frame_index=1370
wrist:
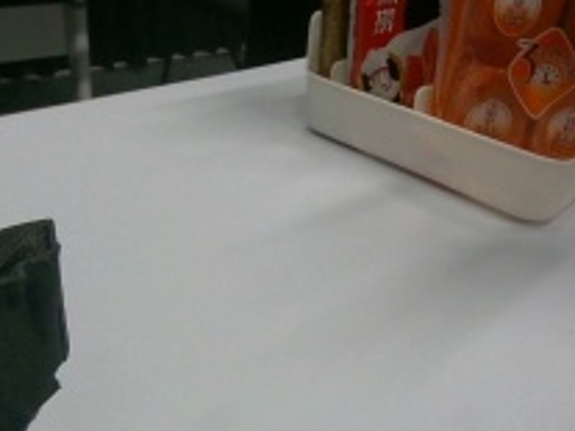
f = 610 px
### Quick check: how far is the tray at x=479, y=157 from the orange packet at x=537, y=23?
about 8.9 cm

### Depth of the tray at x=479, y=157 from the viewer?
about 40.4 cm

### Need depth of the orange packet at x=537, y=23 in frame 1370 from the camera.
about 36.9 cm

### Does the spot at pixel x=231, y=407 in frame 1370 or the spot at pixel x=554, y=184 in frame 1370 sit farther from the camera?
the spot at pixel x=554, y=184 in frame 1370

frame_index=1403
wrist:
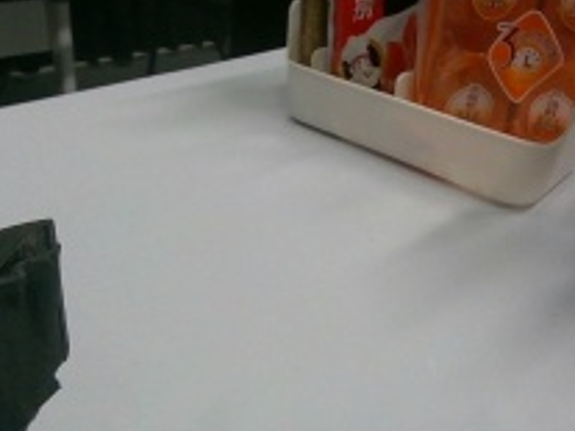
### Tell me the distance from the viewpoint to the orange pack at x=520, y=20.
about 36.9 cm

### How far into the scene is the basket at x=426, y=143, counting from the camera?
about 42.1 cm

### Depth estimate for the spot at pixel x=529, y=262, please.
about 35.4 cm

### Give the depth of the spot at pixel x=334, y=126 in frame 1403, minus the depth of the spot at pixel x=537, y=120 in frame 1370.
8.1 cm

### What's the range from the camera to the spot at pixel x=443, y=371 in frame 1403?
about 26.9 cm

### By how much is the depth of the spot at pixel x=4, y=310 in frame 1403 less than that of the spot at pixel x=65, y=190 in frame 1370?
30.7 cm

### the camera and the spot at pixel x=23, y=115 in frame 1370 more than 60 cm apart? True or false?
false

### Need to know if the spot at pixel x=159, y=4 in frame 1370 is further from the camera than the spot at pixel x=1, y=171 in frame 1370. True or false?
true

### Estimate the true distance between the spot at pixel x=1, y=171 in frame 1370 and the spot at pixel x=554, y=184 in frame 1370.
about 35.7 cm

